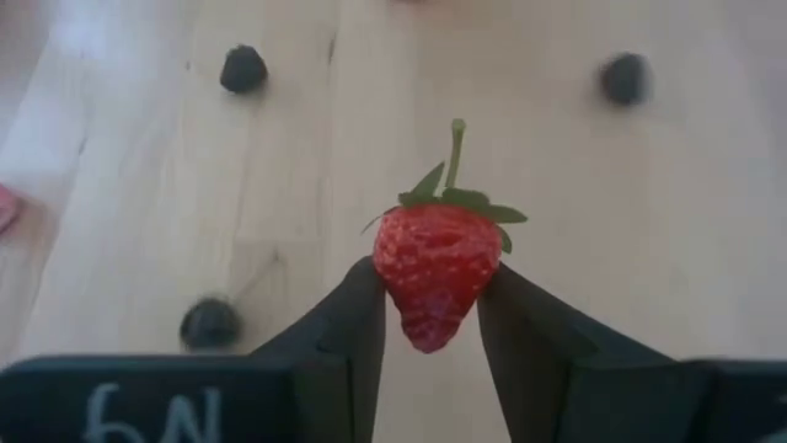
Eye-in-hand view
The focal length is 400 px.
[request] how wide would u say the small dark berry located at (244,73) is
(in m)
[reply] Best guess: 0.026 meters.
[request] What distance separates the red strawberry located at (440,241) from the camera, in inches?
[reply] Approximately 3.4 inches.
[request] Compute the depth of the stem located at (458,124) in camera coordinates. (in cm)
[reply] The stem located at (458,124) sits about 21.3 centimeters away.
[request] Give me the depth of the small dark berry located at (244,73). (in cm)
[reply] Close to 21.2 centimeters.
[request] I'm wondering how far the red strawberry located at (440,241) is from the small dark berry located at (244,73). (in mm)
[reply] approx 176 millimeters
